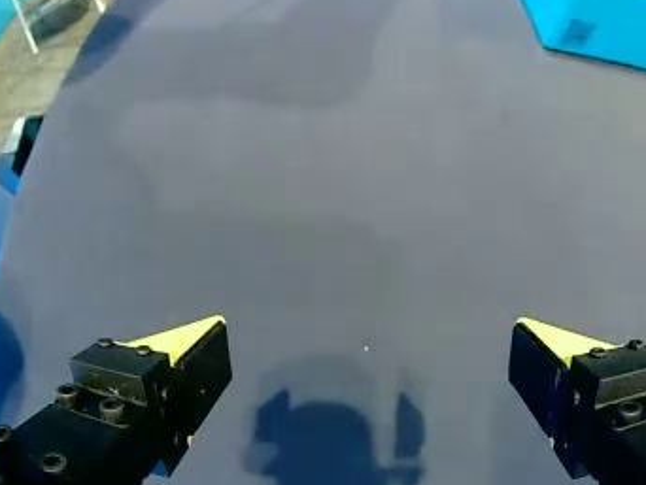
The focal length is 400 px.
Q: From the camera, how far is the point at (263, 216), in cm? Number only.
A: 35.1
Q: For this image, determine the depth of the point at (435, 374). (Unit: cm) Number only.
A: 30.2
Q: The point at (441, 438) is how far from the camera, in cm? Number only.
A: 28.3
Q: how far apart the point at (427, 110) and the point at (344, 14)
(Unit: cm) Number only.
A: 18.1
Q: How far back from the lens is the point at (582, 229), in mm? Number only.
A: 337
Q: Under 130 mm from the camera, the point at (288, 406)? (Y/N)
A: N
